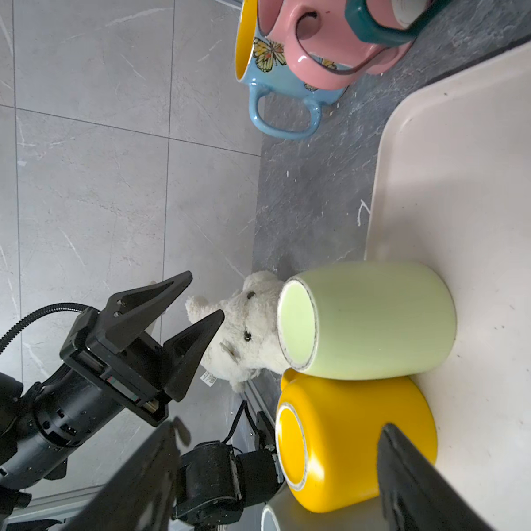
[request] Quick one: fingertip distance to the yellow mug seen at x=350, y=441? Round it.
[reply] 5 inches
[request] Quick one: fingertip distance to the light green mug seen at x=373, y=320? Round it.
[reply] 4 inches
